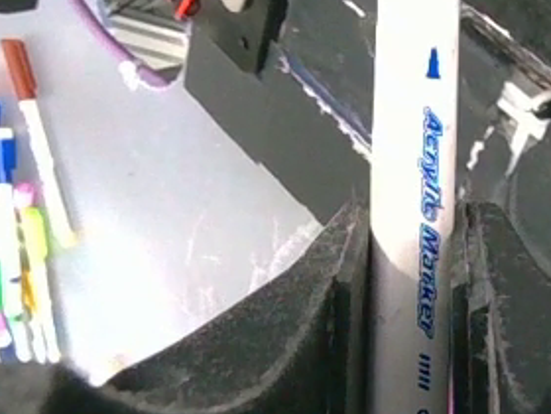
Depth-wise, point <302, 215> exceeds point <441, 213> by 0.267 m.
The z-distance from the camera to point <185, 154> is 0.463 m.
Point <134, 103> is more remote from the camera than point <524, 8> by 0.243 m.
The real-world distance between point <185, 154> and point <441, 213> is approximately 0.348 m.
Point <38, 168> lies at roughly 0.635 m from the camera.
